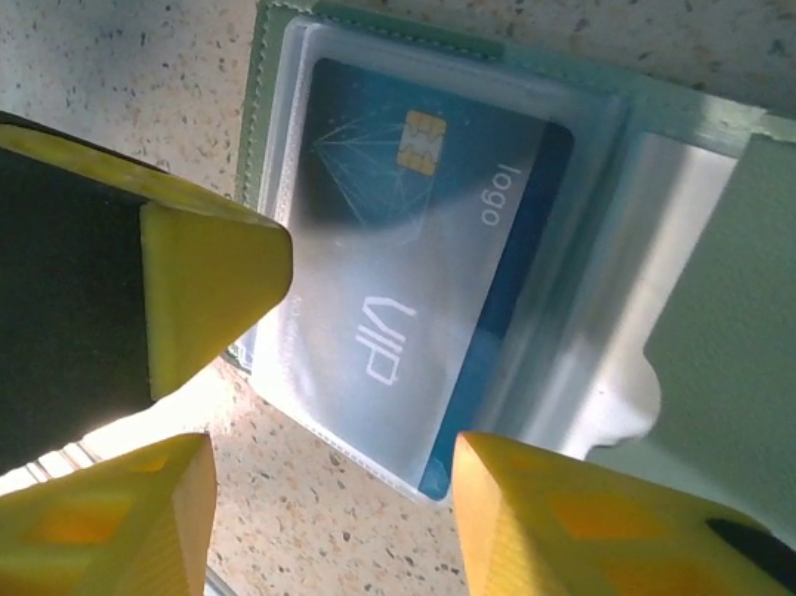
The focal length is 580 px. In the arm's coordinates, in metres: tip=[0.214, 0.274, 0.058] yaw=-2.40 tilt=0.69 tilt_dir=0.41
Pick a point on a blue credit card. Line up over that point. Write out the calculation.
Blue credit card: pixel (426, 188)
Spot straight below the gripper: (441, 376)
Error right in the picture: about -0.003 m
Error up in the picture: about 0.039 m
Picture right, in the arm's axes = (cos(yaw), sin(yaw)) = (cos(-2.40), sin(-2.40)) = (-0.737, -0.675)
Picture up, in the arm's axes = (-sin(yaw), cos(yaw)) = (0.675, -0.737)
Move = error right * picture right + error up * picture up = -0.003 * (-0.737, -0.675) + 0.039 * (0.675, -0.737) = (0.029, -0.027) m
Goal = tip + move = (0.214, 0.274) + (0.029, -0.027) = (0.243, 0.247) m
Distance to move = sqrt(0.029^2 + (-0.027)^2) = 0.040 m
Lined up before moving (within 0.02 m)? 0.040 >= 0.02, so no
